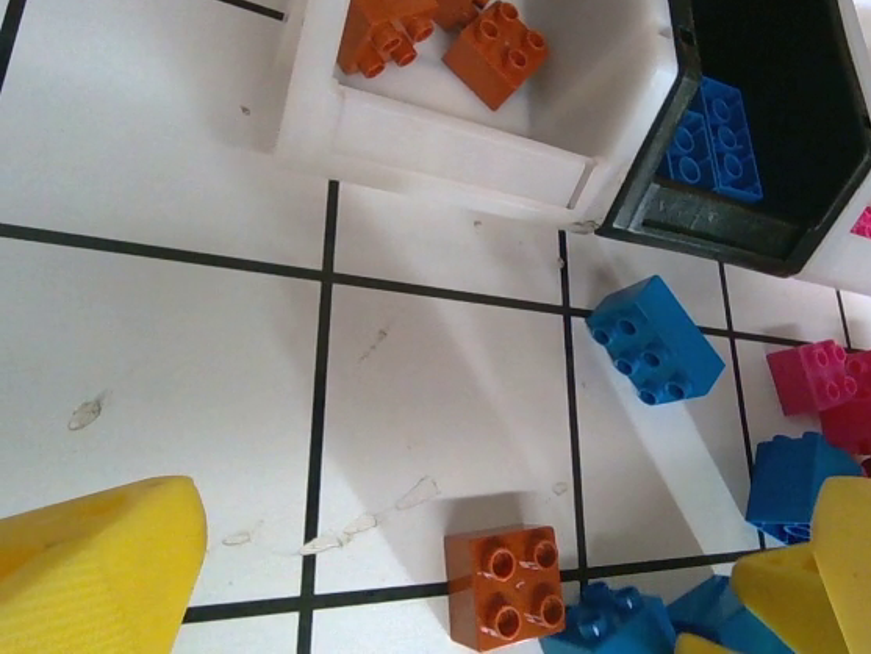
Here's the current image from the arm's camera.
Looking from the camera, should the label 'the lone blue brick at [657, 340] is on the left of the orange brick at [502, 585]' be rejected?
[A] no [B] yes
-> B
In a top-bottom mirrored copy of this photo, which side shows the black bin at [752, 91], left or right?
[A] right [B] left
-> A
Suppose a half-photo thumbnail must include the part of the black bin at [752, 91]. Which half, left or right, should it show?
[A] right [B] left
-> A
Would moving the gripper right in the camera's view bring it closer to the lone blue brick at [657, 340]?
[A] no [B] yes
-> B
